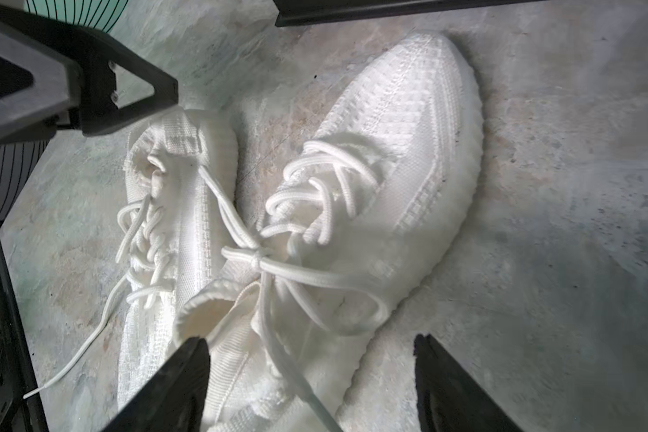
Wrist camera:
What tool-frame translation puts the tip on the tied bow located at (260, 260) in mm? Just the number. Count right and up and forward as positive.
-19, 4, 36
